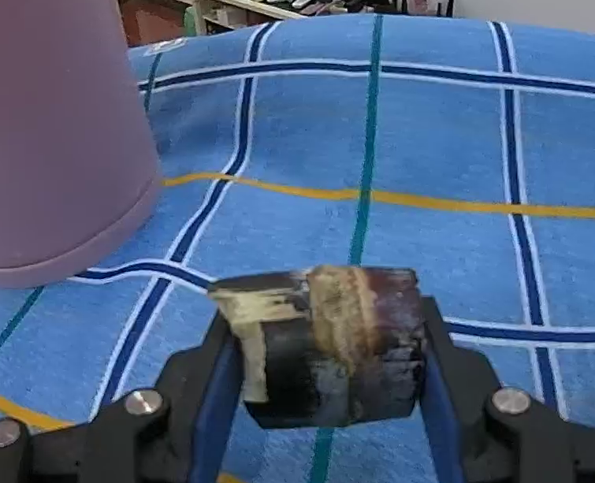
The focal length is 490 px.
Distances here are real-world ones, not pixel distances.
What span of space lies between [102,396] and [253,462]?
57mm

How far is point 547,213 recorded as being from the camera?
0.223m

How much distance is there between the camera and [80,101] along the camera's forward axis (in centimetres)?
19.2

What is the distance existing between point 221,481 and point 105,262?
12.9 centimetres

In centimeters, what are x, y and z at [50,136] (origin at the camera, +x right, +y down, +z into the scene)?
(-10.8, -4.3, 18.6)

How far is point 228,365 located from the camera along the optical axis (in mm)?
93

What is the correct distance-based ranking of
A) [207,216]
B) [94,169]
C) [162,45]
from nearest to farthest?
[94,169] < [207,216] < [162,45]

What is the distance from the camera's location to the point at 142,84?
1.028ft

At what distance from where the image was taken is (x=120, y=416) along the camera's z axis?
0.076 m

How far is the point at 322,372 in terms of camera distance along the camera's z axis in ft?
0.309

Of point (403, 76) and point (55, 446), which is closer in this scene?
point (55, 446)

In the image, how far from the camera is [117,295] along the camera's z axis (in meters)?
0.196

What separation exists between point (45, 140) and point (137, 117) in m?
0.063

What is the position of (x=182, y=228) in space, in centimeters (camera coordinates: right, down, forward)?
(-5.5, -0.6, 22.6)

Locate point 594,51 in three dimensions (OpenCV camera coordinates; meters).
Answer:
(0.187, -0.116, 0.244)

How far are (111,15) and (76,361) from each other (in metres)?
0.158

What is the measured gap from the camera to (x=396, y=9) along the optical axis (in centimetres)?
137.6

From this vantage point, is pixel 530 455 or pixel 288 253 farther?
pixel 288 253

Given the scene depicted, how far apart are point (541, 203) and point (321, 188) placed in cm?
11.6

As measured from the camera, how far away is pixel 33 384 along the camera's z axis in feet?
0.543

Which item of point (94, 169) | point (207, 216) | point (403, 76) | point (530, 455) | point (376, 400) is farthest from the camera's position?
point (403, 76)

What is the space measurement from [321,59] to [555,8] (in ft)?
4.174

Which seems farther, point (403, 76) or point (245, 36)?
point (245, 36)
